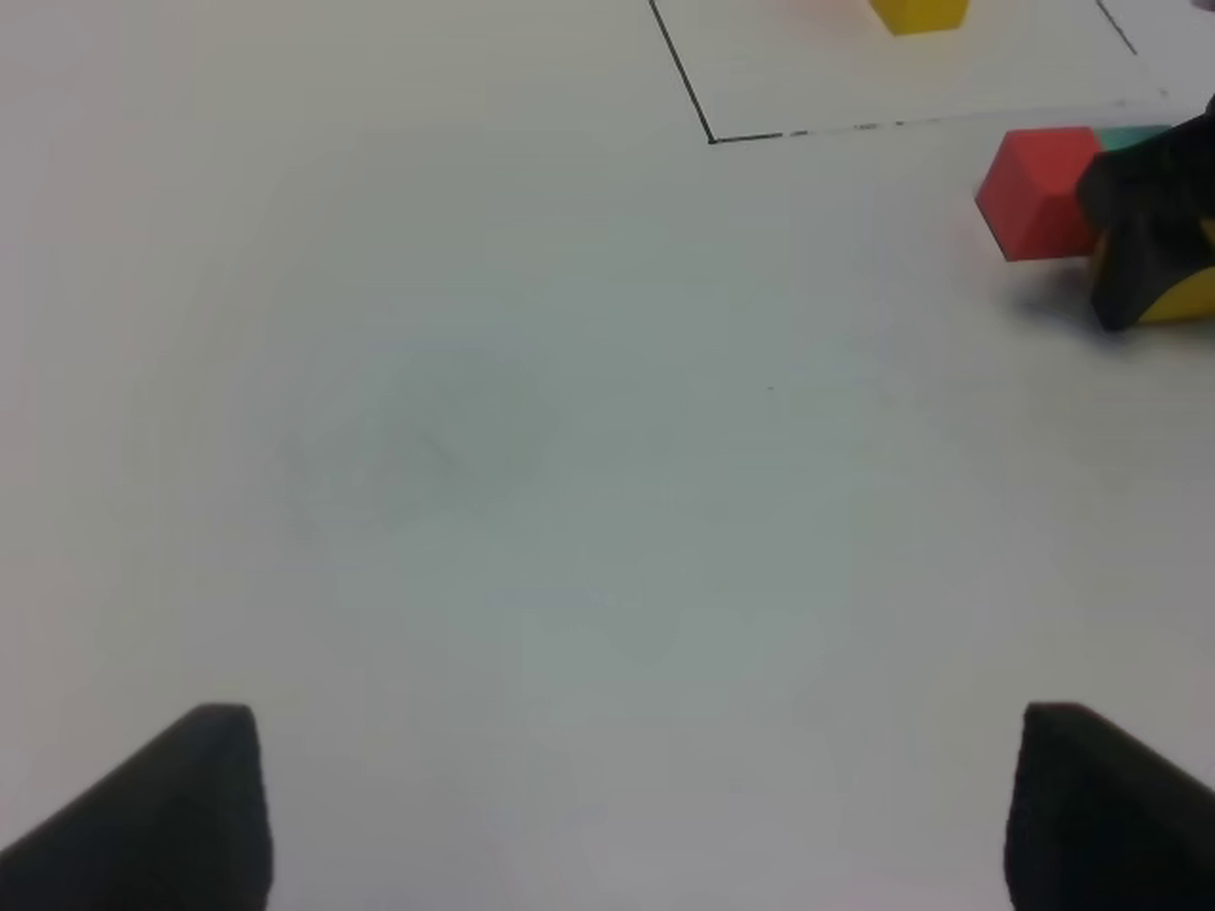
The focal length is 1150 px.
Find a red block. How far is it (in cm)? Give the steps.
Location: (1033, 188)
Opposite edges: (1038, 131), (1038, 257)
Size in the image = 257 − 131 = 126 px
Physical size ≈ 5.0 cm
Distance from the camera = focal length × physical size / size in the image = 1150 × 5.0 / 126 = 45.6 cm
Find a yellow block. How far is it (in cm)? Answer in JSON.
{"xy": [1189, 295], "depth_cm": 44.7}
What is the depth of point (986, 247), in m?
0.483
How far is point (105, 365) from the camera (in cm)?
41.7
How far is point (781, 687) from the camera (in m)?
0.363
